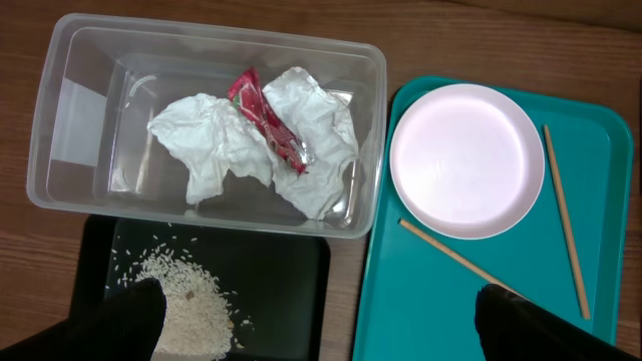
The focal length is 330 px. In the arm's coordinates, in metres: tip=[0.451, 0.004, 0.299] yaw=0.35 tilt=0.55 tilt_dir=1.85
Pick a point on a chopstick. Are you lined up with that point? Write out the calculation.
Chopstick: at (580, 289)
Where the gripper would land: (309, 238)
Error right in the picture ≈ 0.334 m
Error up in the picture ≈ -0.065 m
Picture right, in the arm's axes = (cos(yaw), sin(yaw)) = (cos(0.35), sin(0.35)) = (0.939, 0.343)
Picture up, in the arm's axes = (-sin(yaw), cos(yaw)) = (-0.343, 0.939)
Move = error right × picture right + error up × picture up = 0.334 × (0.939, 0.343) + (-0.065) × (-0.343, 0.939) = (0.336, 0.054) m
Goal = tip + move = (0.451, 0.004) + (0.336, 0.054) = (0.787, 0.058) m
Distance to move = √(0.336² + 0.054²) = 0.340 m
Lined up (within 0.02 m)? 0.340 ≥ 0.02, so no
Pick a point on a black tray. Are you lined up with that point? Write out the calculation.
Black tray: at (271, 266)
Where the gripper would land: (309, 238)
Error right in the picture ≈ -0.044 m
Error up in the picture ≈ -0.040 m
Picture right, in the arm's axes = (cos(yaw), sin(yaw)) = (cos(0.35), sin(0.35)) = (0.939, 0.343)
Picture up, in the arm's axes = (-sin(yaw), cos(yaw)) = (-0.343, 0.939)
Move = error right × picture right + error up × picture up = -0.044 × (0.939, 0.343) + (-0.040) × (-0.343, 0.939) = (-0.028, -0.053) m
Goal = tip + move = (0.451, 0.004) + (-0.028, -0.053) = (0.423, -0.049) m
Distance to move = √((-0.028)² + (-0.053)²) = 0.060 m
Lined up (within 0.02 m)? 0.060 ≥ 0.02, so no
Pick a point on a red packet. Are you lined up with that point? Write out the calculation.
Red packet: at (246, 96)
Where the gripper would land: (309, 238)
Error right in the picture ≈ -0.073 m
Error up in the picture ≈ 0.153 m
Picture right, in the arm's axes = (cos(yaw), sin(yaw)) = (cos(0.35), sin(0.35)) = (0.939, 0.343)
Picture up, in the arm's axes = (-sin(yaw), cos(yaw)) = (-0.343, 0.939)
Move = error right × picture right + error up × picture up = -0.073 × (0.939, 0.343) + 0.153 × (-0.343, 0.939) = (-0.121, 0.119) m
Goal = tip + move = (0.451, 0.004) + (-0.121, 0.119) = (0.330, 0.123) m
Distance to move = √((-0.121)² + 0.119²) = 0.170 m
Lined up (within 0.02 m)? 0.170 ≥ 0.02, so no
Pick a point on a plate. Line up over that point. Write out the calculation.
Plate: at (466, 149)
Where the gripper would land: (309, 238)
Error right in the picture ≈ 0.196 m
Error up in the picture ≈ 0.106 m
Picture right, in the arm's axes = (cos(yaw), sin(yaw)) = (cos(0.35), sin(0.35)) = (0.939, 0.343)
Picture up, in the arm's axes = (-sin(yaw), cos(yaw)) = (-0.343, 0.939)
Move = error right × picture right + error up × picture up = 0.196 × (0.939, 0.343) + 0.106 × (-0.343, 0.939) = (0.148, 0.167) m
Goal = tip + move = (0.451, 0.004) + (0.148, 0.167) = (0.599, 0.171) m
Distance to move = √(0.148² + 0.167²) = 0.223 m
Lined up before moving (within 0.02 m)? 0.223 ≥ 0.02, so no
